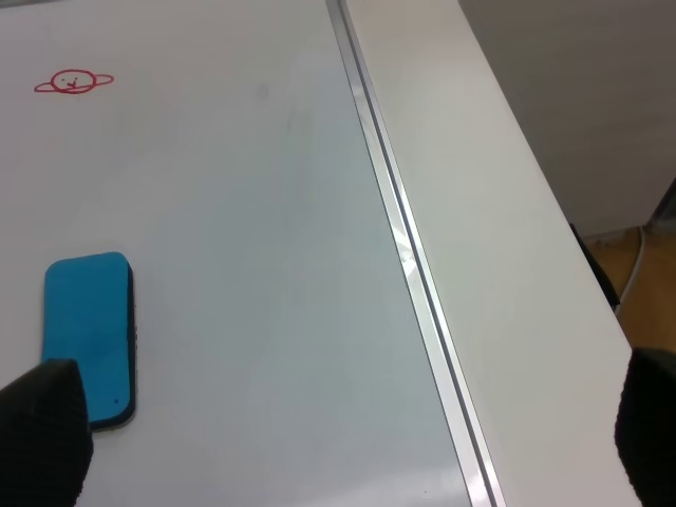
[request] The gripper needs to line up with the eraser near column 91, row 338; what side-to-side move does that take?
A. right: 16 centimeters B. left: 16 centimeters
[reply] B
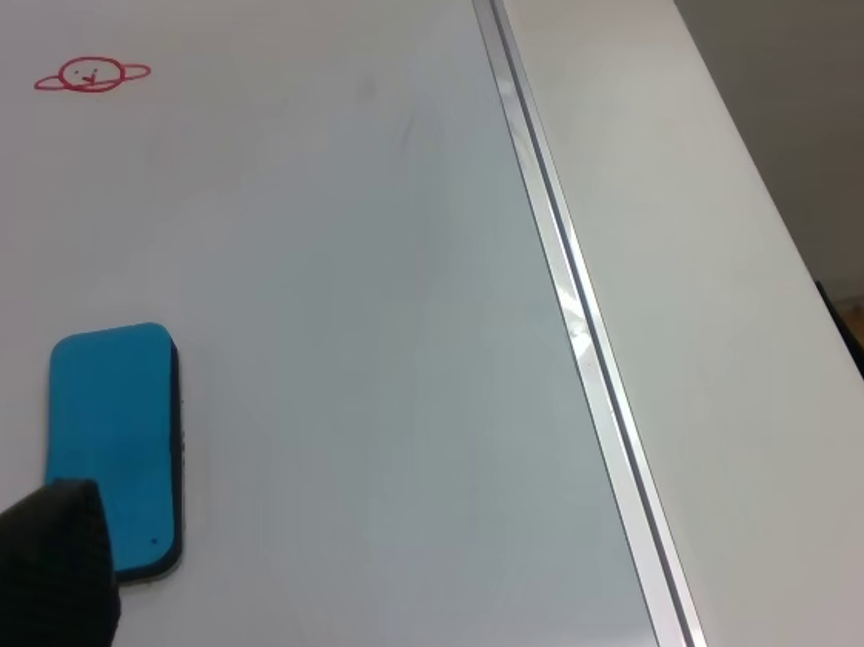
[request] The gripper needs to line up with the eraser near column 117, row 447; what side-to-side move does that take?
A. right: 16 centimeters B. left: 16 centimeters
[reply] B
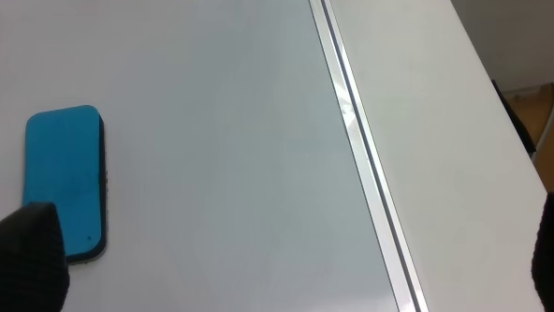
[request] The gripper needs to line up with the eraser near column 65, row 179; what side-to-side move does that take?
A. left: 16 centimeters B. right: 16 centimeters
[reply] A
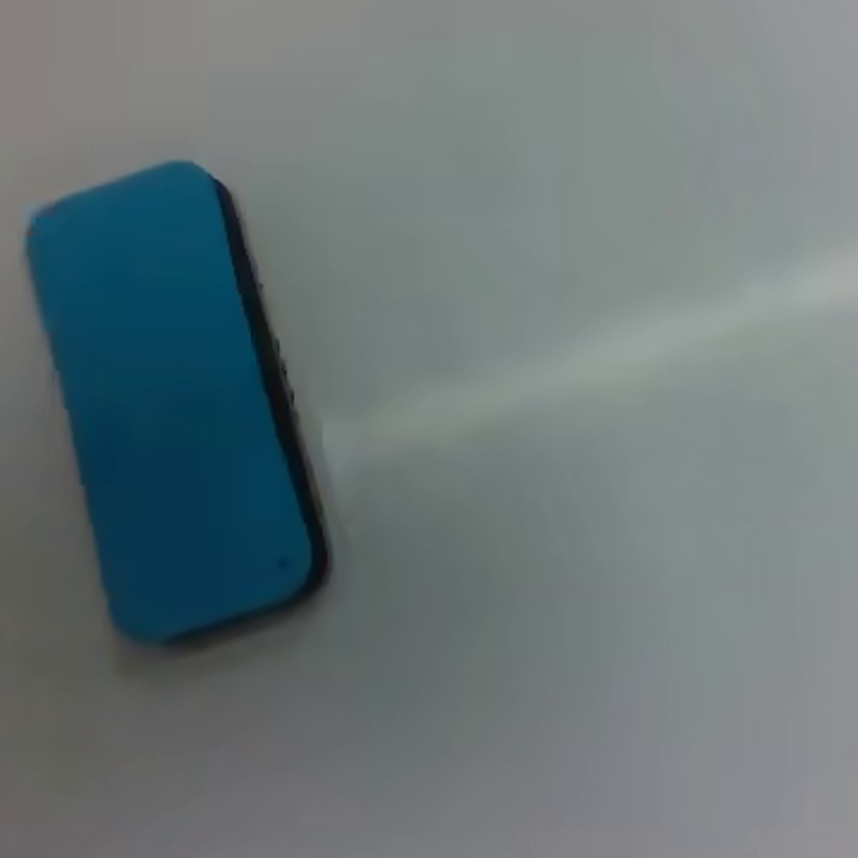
[request] The gripper needs to line up with the eraser near column 175, row 400; what side-to-side move does that take?
A. left: 9 centimeters B. right: 9 centimeters
[reply] A
